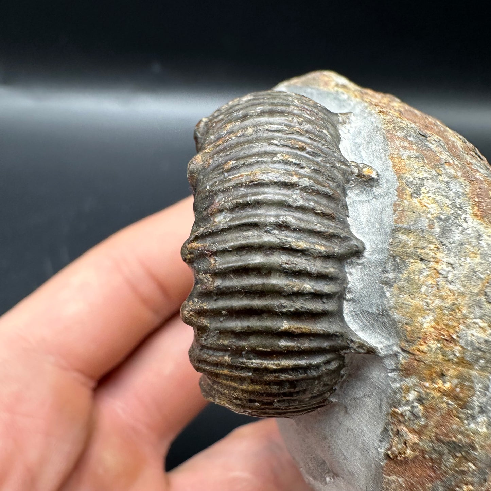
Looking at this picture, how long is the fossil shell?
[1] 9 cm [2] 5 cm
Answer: [2] 5 cm
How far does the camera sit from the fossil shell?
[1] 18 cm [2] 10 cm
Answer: [2] 10 cm
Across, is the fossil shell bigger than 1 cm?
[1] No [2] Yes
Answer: [2] Yes
